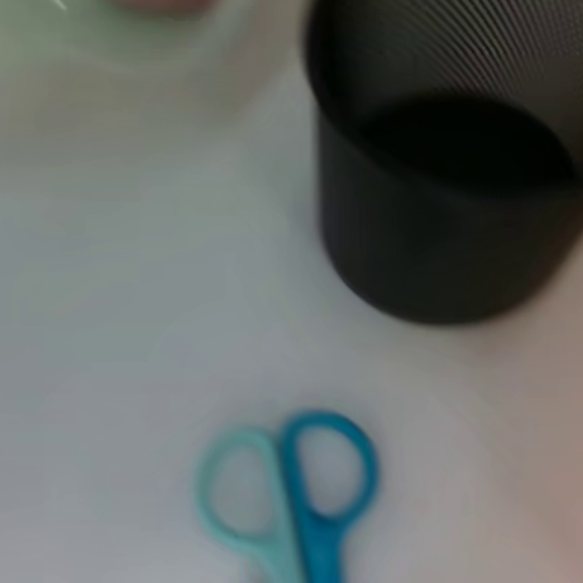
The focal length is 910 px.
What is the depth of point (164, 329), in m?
0.281
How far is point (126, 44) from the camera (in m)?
0.316
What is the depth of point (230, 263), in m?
0.286
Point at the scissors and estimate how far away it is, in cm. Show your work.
Pixel: (298, 555)
Edge pixels: (203, 522), (355, 522)
Apparent span = 355 - 203 = 152 px
Real span ~ 4.3 cm
Distance from the camera = focal length * real span / apparent span = 910 * 4.3 / 152 = 25.7 cm
